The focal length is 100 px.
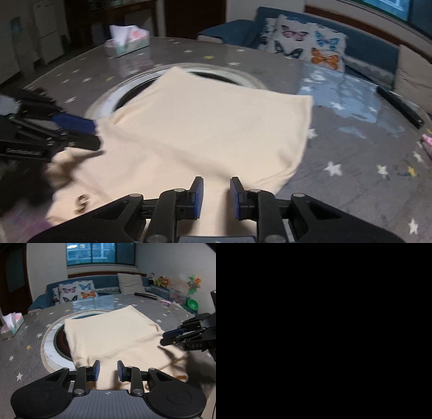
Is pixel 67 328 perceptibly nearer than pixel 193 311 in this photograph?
Yes

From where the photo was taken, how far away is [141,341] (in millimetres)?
234

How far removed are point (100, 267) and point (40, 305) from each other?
1.81 m

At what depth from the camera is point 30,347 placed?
0.24m

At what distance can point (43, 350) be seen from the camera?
230 millimetres

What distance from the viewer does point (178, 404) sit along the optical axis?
39 millimetres

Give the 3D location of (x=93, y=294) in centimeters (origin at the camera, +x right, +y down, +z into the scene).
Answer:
(-24.4, -66.7, 142.1)

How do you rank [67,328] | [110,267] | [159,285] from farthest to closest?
[110,267] > [159,285] > [67,328]

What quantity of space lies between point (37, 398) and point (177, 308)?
68.6 centimetres

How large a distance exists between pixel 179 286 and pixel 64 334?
2279 millimetres

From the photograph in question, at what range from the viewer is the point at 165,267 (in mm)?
1593

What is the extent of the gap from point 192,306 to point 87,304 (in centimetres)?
191.5

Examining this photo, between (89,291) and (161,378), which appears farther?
(89,291)

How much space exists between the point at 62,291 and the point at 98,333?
4.638 feet

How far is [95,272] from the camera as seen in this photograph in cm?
183.6

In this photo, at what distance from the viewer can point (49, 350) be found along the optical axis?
0.23m

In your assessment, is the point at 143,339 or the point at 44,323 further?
the point at 44,323

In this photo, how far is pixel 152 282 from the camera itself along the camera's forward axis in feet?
6.60

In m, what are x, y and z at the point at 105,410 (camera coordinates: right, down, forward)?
(-0.002, 0.039, 0.043)

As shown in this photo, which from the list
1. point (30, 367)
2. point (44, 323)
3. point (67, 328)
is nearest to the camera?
point (30, 367)

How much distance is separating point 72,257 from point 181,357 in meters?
2.80

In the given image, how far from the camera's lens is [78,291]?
134.8 cm

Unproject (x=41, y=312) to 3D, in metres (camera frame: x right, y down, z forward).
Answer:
(-0.352, -0.134, 0.430)
